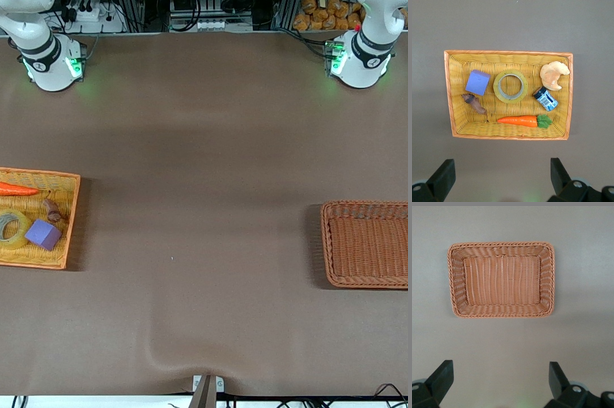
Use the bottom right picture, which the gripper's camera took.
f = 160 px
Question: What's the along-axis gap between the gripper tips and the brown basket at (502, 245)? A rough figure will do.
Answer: about 37 centimeters

